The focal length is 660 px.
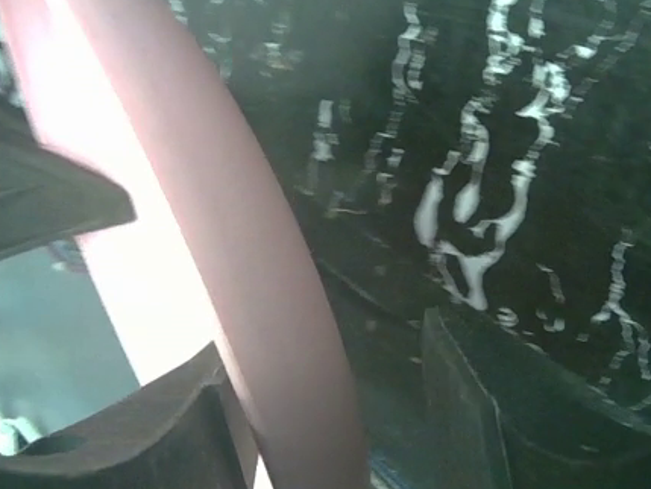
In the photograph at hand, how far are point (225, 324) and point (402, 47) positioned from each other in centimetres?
17.5

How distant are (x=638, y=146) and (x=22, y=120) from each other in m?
0.216

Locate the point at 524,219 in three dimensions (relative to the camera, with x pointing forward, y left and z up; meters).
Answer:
(0.215, -0.066, 0.008)

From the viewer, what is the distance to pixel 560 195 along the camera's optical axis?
0.204 metres

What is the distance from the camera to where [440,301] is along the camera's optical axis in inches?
9.89

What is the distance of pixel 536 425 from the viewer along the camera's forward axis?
7.8cm

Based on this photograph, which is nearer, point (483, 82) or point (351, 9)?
point (483, 82)

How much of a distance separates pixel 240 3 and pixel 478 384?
0.860ft

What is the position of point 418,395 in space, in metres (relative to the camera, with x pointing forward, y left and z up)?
(0.272, -0.039, -0.062)

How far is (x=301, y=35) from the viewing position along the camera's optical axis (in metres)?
0.283

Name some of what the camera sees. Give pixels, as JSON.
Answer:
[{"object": "plate", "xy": [166, 214]}]

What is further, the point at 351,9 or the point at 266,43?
the point at 266,43

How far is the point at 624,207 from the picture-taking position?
0.188 metres

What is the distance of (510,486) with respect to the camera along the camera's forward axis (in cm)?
7.1

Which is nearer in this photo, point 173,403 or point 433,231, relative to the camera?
point 173,403

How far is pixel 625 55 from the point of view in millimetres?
180

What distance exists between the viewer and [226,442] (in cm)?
10.5
